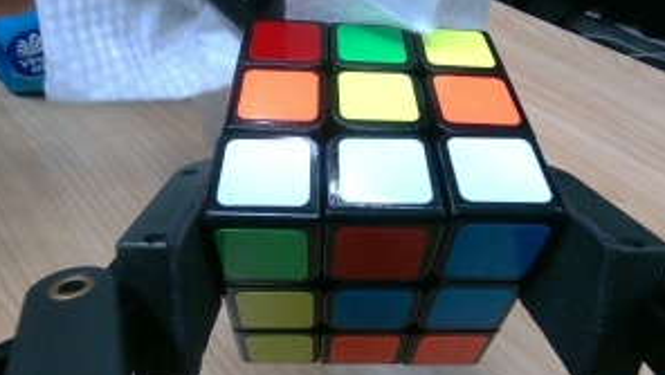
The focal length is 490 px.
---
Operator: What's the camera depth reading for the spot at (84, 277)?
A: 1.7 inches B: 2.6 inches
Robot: B
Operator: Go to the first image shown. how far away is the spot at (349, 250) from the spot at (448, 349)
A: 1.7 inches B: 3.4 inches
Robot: A
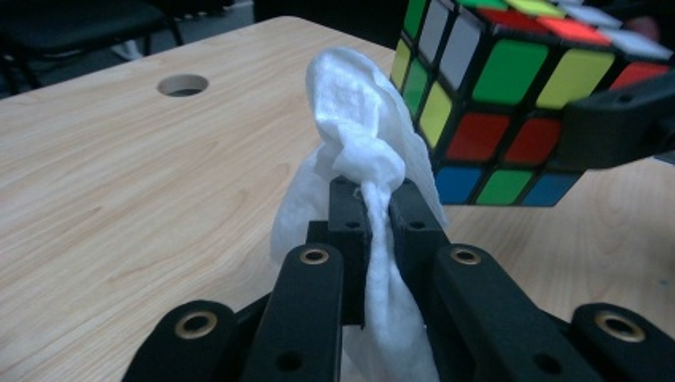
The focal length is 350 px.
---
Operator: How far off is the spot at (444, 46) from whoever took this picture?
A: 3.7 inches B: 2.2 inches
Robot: A
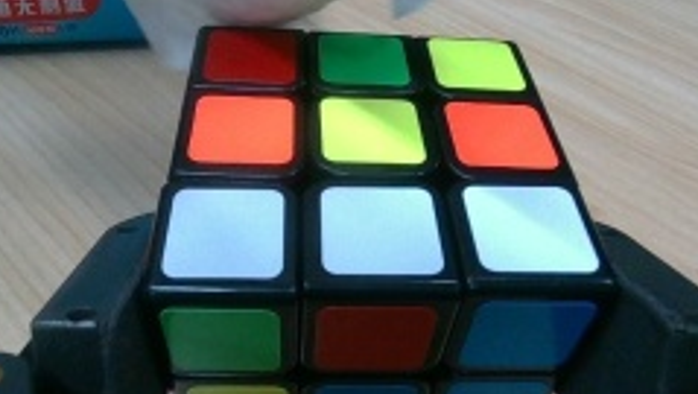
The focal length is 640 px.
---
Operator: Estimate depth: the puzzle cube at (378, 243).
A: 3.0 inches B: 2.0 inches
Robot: A
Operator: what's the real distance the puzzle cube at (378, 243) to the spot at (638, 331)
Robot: 1.2 inches
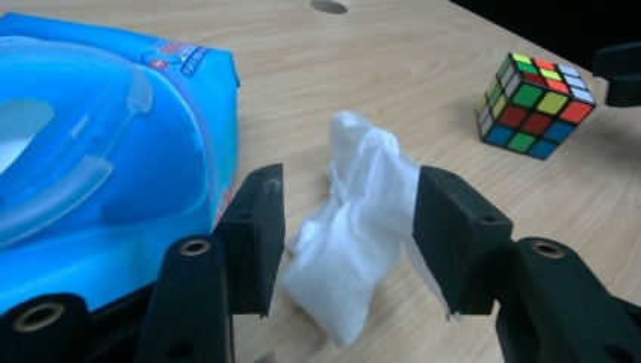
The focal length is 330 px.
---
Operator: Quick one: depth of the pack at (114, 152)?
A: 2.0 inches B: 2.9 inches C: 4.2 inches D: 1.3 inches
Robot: C
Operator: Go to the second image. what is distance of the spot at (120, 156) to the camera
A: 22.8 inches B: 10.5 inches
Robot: B
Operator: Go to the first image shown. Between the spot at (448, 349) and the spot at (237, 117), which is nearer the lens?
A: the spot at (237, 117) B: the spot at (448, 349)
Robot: A
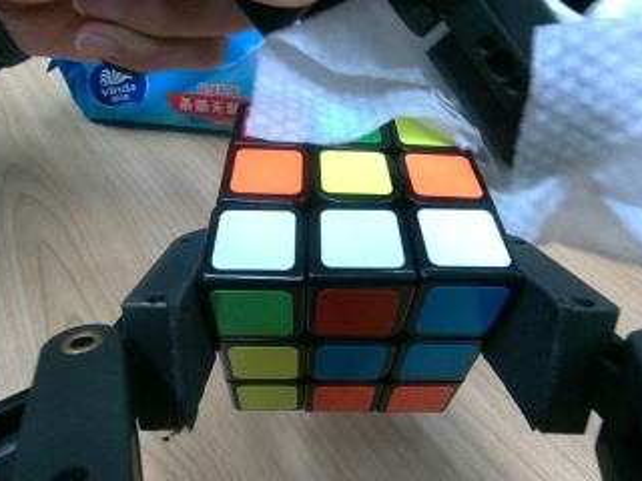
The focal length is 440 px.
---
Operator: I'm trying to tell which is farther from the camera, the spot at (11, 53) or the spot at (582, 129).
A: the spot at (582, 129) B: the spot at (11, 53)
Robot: B
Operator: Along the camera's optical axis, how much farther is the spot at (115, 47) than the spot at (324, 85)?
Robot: 0.9 inches
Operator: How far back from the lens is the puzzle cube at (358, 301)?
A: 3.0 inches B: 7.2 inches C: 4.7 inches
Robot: A
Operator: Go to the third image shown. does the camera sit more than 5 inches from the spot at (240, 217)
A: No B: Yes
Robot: A
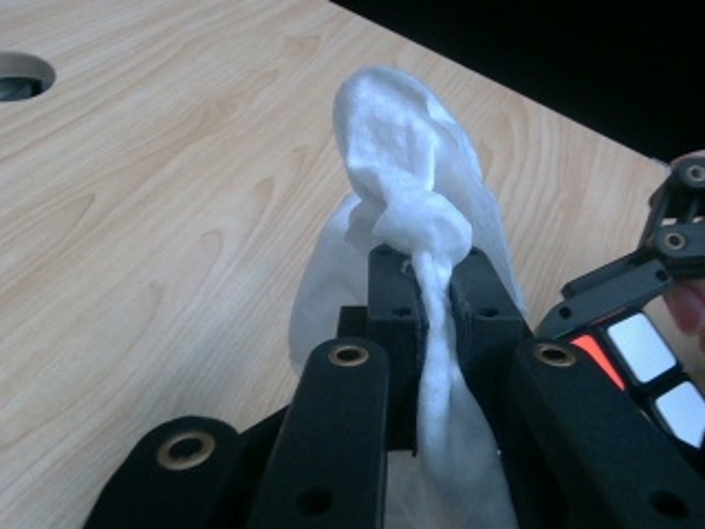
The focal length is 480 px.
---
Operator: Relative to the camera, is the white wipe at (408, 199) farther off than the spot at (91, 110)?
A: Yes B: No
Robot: B
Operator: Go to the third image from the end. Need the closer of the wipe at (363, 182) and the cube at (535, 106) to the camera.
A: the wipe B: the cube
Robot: A
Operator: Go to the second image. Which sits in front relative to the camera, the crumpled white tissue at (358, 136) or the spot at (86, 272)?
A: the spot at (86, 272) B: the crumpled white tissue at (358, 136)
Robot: B
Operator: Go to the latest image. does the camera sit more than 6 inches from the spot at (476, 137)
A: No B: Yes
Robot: B
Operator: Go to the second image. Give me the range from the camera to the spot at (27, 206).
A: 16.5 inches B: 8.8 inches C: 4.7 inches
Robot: B
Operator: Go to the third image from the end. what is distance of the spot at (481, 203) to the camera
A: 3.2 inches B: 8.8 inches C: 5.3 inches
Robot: A
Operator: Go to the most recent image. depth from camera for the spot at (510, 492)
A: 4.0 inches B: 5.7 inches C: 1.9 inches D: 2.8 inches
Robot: D
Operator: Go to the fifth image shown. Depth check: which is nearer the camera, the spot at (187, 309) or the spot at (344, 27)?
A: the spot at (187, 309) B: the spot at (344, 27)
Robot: A
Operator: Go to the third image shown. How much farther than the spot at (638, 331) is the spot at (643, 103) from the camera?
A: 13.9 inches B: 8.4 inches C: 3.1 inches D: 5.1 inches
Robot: B
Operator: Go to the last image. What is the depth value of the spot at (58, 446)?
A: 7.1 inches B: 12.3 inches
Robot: A
